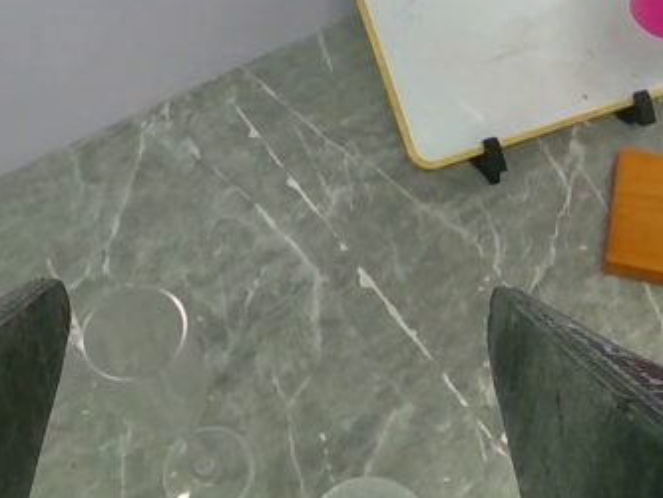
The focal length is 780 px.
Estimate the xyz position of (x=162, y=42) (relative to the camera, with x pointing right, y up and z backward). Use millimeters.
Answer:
(-159, 194, -715)

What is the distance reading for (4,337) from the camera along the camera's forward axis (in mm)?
115

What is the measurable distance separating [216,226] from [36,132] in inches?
7.85

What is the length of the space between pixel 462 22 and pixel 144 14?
0.930ft

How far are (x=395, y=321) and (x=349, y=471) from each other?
12.3 cm

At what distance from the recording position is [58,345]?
14.1 centimetres

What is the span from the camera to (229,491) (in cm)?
54.7

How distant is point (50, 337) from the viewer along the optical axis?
13.6 cm

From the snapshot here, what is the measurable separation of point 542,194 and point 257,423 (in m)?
0.31

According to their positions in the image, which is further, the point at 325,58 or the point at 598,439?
the point at 325,58

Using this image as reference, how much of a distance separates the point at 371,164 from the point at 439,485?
290 millimetres

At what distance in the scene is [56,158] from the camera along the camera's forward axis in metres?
0.73

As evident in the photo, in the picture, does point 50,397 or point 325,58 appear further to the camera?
point 325,58

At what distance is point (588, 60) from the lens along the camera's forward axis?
27.44 inches

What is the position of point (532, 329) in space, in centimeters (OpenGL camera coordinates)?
(3.3, -1.3, -13.2)

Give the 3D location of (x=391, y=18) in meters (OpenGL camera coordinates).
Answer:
(0.051, 0.198, -0.665)

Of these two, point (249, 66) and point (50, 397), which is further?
point (249, 66)

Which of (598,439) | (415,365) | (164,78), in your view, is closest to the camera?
(598,439)

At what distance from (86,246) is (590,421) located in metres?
0.62

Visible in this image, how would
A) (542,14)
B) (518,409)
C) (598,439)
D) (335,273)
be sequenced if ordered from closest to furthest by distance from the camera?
(598,439) < (518,409) < (335,273) < (542,14)

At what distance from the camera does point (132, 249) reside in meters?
0.67

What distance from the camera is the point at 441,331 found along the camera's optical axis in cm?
60.9

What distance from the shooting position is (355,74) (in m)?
0.77
